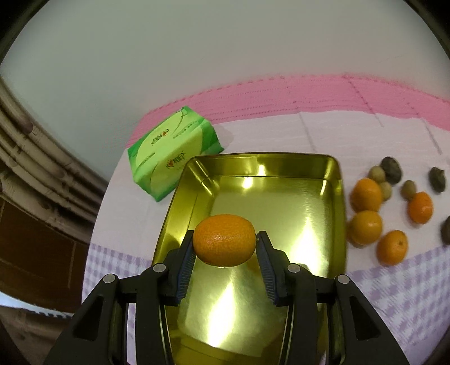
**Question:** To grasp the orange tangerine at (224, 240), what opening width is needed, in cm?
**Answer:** 3.9

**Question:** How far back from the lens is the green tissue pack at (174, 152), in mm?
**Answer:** 216

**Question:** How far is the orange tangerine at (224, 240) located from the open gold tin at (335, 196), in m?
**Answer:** 0.130

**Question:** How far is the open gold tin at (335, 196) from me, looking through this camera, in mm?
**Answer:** 155

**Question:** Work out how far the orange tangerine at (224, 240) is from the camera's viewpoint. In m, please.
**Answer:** 0.098

